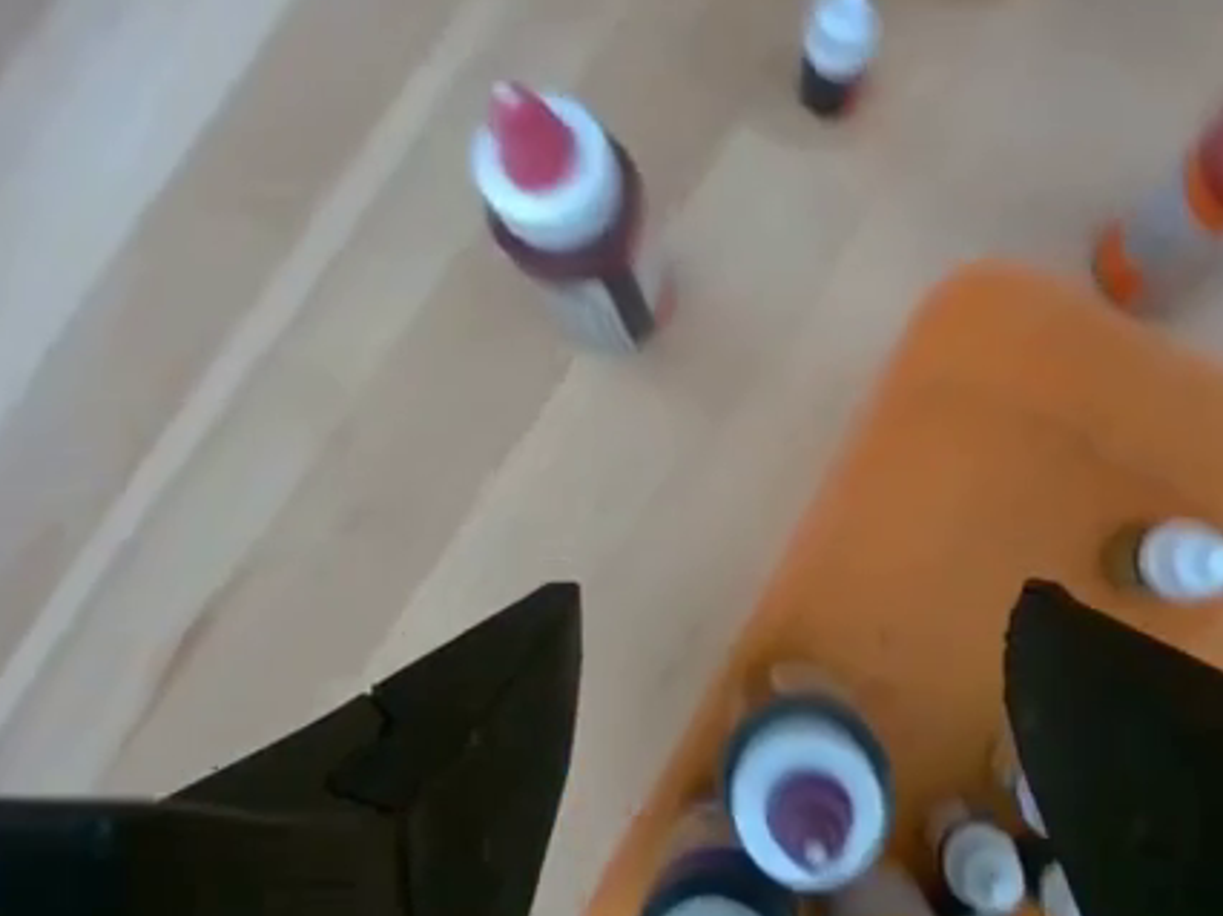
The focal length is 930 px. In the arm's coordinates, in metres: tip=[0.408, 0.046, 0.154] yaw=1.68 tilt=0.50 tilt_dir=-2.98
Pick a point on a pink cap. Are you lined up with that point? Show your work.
Pink cap: pixel (535, 145)
Going straight down, the gripper lands at: (738, 620)
Error right in the image ≈ -0.039 m
Error up in the image ≈ 0.090 m
Image right, in the arm's axes = (cos(yaw), sin(yaw)) = (cos(1.68), sin(1.68)) = (-0.109, 0.994)
Image up, in the arm's axes = (-sin(yaw), cos(yaw)) = (-0.994, -0.109)
Move = error right * image right + error up * image up = -0.039 * (-0.109, 0.994) + 0.090 * (-0.994, -0.109) = (-0.085, -0.049) m
New position = tip + move = (0.408, 0.046) + (-0.085, -0.049) = (0.323, -0.003) m
Length of the move = sqrt((-0.085)^2 + (-0.049)^2) = 0.098 m
Lined up (within 0.02 m)? 0.098 >= 0.02, so no
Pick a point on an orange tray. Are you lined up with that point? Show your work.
Orange tray: pixel (1109, 435)
Going straight down, the gripper lands at: (738, 620)
Error right in the image ≈ 0.108 m
Error up in the image ≈ 0.053 m
Image right, in the arm's axes = (cos(yaw), sin(yaw)) = (cos(1.68), sin(1.68)) = (-0.109, 0.994)
Image up, in the arm's axes = (-sin(yaw), cos(yaw)) = (-0.994, -0.109)
Move = error right * image right + error up * image up = 0.108 * (-0.109, 0.994) + 0.053 * (-0.994, -0.109) = (-0.064, 0.102) m
New position = tip + move = (0.408, 0.046) + (-0.064, 0.102) = (0.344, 0.148) m
Length of the move = sqrt((-0.064)^2 + 0.102^2) = 0.120 m
Lined up (within 0.02 m)? 0.120 >= 0.02, so no
